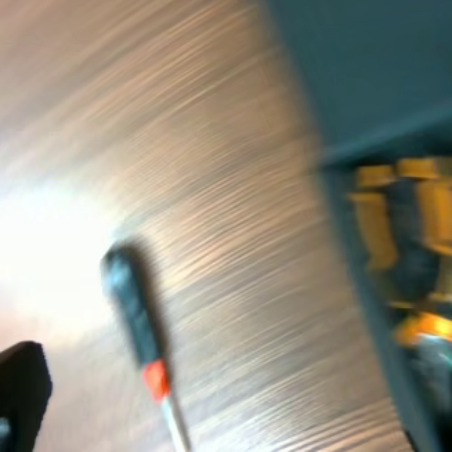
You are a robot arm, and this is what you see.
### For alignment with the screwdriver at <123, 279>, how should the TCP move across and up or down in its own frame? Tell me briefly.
Go 8.1cm to the left and 8.8cm down.

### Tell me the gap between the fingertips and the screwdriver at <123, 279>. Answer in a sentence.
The straight-line distance between the gripper tips and the screwdriver at <123, 279> is 19.4cm.

